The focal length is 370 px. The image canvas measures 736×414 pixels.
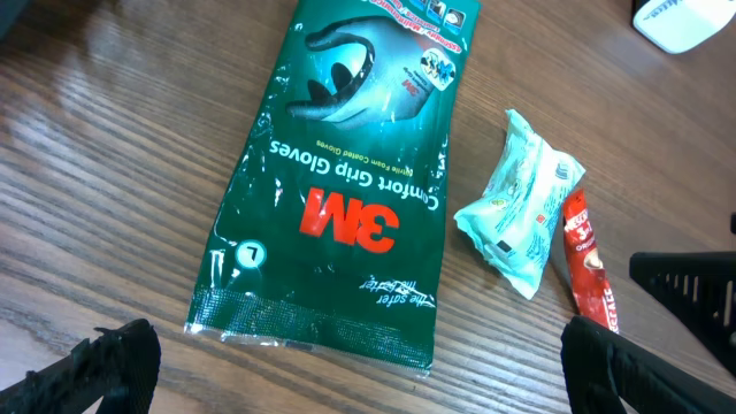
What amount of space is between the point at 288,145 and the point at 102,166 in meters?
0.10

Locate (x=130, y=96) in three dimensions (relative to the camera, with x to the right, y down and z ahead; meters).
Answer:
(-0.135, -0.063, 0.209)

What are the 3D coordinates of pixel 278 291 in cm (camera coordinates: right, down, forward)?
(-4.9, 4.5, 20.3)

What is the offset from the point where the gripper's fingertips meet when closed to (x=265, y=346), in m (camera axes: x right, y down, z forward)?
(-0.056, 0.043, 0.109)

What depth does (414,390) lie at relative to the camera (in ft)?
0.76

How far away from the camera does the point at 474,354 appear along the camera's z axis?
0.826 feet

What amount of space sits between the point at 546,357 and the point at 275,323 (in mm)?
202

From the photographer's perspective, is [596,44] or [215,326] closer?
[215,326]

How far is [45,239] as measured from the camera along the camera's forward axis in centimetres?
17.9

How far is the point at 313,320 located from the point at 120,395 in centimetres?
13.3

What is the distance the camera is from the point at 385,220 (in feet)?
0.76

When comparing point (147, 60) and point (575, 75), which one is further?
point (575, 75)

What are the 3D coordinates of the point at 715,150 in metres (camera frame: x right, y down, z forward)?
(0.412, -0.069, 0.438)

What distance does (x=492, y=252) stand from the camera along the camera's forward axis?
0.25 meters

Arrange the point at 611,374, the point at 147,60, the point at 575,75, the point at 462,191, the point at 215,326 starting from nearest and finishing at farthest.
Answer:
1. the point at 611,374
2. the point at 215,326
3. the point at 147,60
4. the point at 462,191
5. the point at 575,75

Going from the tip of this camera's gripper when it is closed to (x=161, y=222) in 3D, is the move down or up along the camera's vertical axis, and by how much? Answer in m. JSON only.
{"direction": "up", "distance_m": 0.026}

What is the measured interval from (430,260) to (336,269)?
6.1 centimetres

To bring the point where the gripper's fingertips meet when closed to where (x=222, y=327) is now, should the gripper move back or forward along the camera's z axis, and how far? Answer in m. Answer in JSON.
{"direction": "forward", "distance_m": 0.098}

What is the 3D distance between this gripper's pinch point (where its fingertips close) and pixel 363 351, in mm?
127

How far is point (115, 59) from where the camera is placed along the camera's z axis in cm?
21.0

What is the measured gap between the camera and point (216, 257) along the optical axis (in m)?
0.20

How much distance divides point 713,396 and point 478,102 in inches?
11.02

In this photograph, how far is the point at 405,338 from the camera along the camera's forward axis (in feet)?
0.72

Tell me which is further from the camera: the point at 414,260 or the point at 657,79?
the point at 657,79

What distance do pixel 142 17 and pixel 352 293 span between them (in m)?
0.21

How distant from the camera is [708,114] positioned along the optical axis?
1.484ft

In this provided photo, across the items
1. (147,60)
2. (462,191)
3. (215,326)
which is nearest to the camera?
(215,326)
